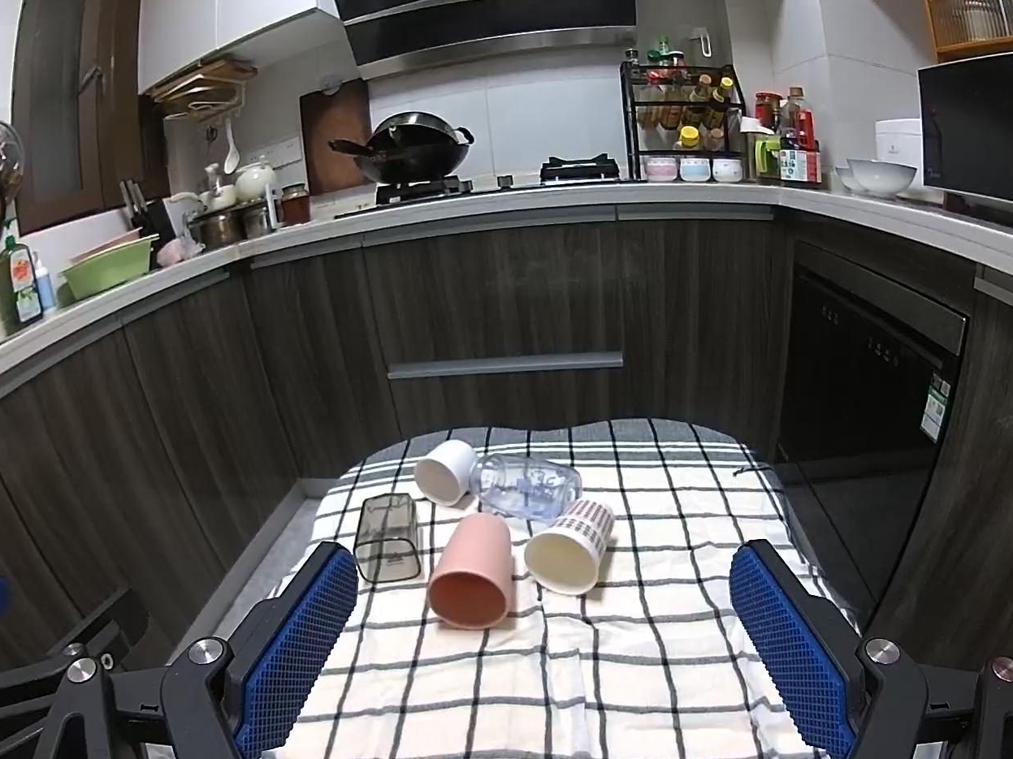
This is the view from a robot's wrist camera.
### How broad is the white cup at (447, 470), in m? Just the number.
0.086

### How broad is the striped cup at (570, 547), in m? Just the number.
0.069

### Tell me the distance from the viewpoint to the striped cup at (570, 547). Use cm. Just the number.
44.8

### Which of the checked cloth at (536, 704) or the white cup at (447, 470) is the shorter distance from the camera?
checked cloth

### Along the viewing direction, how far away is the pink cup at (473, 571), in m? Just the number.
0.404

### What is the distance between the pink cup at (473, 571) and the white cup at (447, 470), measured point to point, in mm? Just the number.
201

